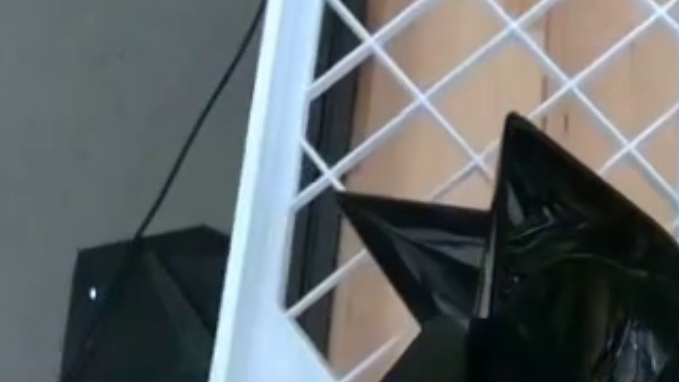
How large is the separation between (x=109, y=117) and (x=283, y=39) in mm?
1162

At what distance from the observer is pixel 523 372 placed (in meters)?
0.080

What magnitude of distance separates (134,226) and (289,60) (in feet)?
3.578

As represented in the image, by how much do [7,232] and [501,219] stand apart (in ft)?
4.331

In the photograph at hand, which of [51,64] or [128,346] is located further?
[51,64]

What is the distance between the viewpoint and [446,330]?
0.096 metres

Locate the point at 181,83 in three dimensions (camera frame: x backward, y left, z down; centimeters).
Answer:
(-128.8, 28.2, -19.1)

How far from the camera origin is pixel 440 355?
0.087 m

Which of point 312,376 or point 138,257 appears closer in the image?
point 312,376

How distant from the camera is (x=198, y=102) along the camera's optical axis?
4.174ft

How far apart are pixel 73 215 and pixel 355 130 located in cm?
103.2

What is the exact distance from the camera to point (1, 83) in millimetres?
1356

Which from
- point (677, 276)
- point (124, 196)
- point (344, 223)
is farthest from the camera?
point (124, 196)

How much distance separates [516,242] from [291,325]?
0.096 metres

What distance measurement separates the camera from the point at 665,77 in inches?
13.35

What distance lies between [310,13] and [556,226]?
4.78 inches

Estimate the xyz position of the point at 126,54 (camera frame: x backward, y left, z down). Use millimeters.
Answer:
(-1324, 389, -250)

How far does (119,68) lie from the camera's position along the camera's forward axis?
4.329ft

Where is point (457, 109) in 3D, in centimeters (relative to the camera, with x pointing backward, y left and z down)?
(-35.3, -6.1, -4.2)

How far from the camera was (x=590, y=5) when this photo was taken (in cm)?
35.4

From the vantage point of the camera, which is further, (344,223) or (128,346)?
(128,346)

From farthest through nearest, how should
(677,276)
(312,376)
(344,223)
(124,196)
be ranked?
1. (124,196)
2. (344,223)
3. (312,376)
4. (677,276)

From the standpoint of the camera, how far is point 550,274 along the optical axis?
117 mm
